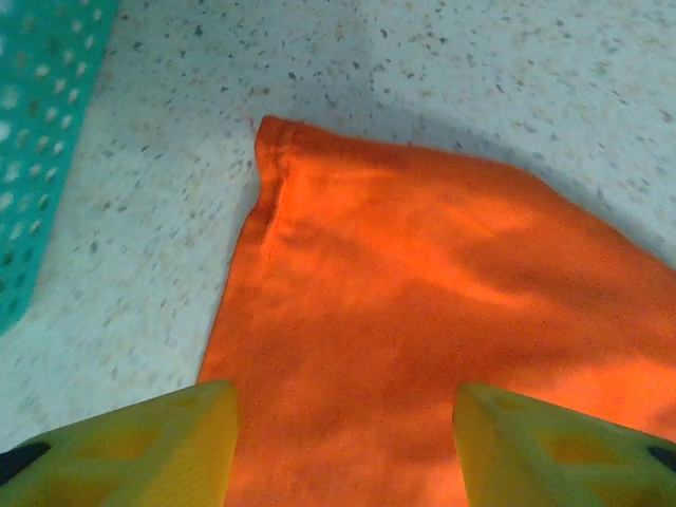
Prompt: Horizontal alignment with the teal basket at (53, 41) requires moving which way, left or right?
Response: Left

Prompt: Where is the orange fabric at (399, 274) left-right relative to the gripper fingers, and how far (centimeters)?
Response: Right 2.3 centimeters

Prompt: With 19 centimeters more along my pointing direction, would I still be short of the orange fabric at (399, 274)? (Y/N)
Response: N

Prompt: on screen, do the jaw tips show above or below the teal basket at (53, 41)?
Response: Below

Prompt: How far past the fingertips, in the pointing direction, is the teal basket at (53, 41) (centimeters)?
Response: 8.2 centimeters

